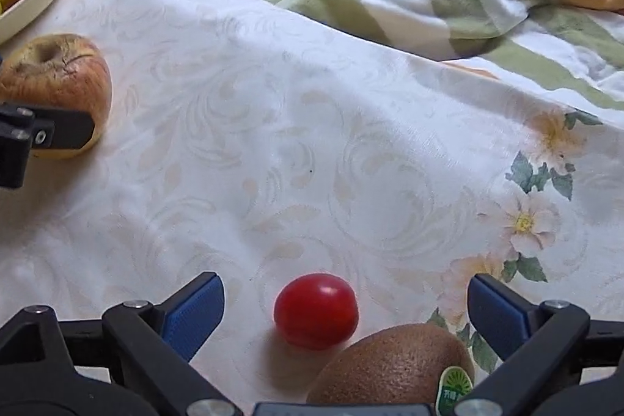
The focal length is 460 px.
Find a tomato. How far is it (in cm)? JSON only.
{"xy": [316, 311], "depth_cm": 16.0}
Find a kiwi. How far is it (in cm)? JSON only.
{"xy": [392, 368], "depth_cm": 13.7}
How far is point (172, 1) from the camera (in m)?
0.286
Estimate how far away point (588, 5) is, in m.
0.556
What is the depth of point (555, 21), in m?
0.552
